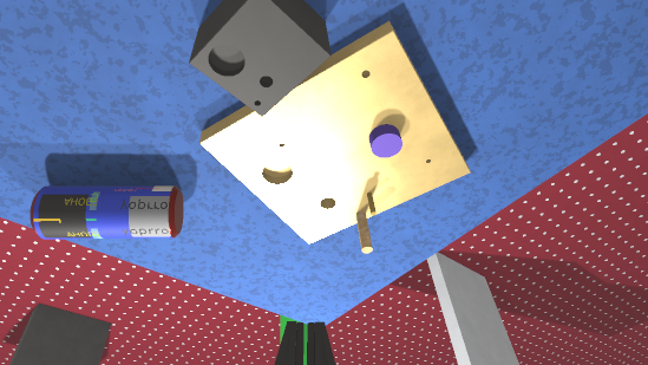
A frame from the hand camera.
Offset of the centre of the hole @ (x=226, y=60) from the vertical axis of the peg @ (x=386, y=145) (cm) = 16.8
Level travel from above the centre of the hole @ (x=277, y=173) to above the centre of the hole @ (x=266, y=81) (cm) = 13.0
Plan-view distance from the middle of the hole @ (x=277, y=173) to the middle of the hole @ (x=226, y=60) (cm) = 15.0
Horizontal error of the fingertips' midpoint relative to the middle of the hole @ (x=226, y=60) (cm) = 5.7
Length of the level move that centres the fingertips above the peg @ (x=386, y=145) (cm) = 16.3
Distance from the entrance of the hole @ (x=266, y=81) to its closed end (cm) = 0.7
